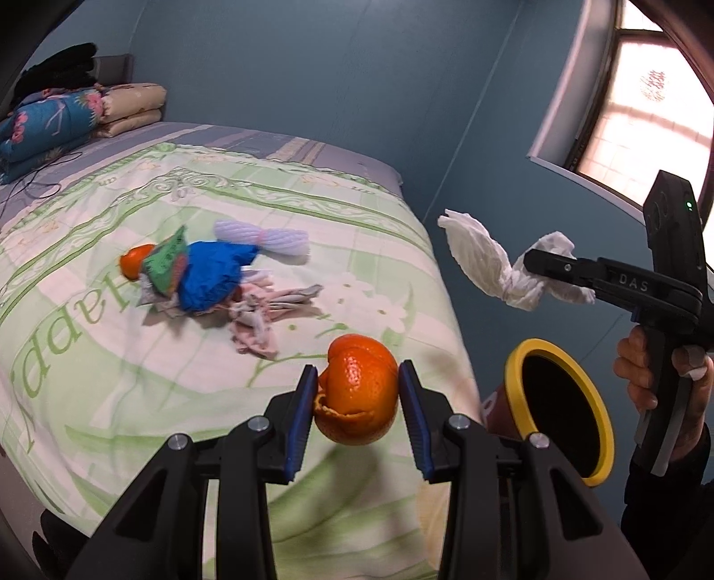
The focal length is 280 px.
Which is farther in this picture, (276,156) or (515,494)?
(276,156)

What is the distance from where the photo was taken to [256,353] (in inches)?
10.08

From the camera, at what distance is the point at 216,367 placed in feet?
0.74

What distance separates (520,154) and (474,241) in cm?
100.5

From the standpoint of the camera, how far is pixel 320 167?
993 mm

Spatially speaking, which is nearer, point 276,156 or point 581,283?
point 581,283

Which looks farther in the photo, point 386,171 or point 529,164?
point 386,171

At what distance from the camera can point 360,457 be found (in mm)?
202

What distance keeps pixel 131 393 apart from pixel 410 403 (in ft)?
0.79

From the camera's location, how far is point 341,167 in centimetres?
107.7

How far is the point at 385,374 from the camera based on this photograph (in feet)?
0.38

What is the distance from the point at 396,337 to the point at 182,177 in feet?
2.06

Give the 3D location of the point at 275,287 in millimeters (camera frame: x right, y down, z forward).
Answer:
(-107, -19, 344)

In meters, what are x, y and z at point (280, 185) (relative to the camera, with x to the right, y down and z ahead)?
(-0.188, -0.284, 0.604)

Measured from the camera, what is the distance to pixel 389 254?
1.552 ft

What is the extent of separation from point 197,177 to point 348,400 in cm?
68.4

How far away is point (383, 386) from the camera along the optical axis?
110mm

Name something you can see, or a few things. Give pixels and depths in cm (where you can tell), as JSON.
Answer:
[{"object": "yellow-rimmed bin", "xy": [560, 404], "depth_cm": 39.8}, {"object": "pale foam net sleeve", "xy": [268, 236]}, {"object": "green quilt", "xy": [111, 357]}, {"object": "pinkish rag", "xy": [263, 317], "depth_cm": 27.4}, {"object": "crumpled white tissue", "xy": [486, 263], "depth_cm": 20.6}, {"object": "blue crumpled bag", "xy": [213, 276], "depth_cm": 24.6}]
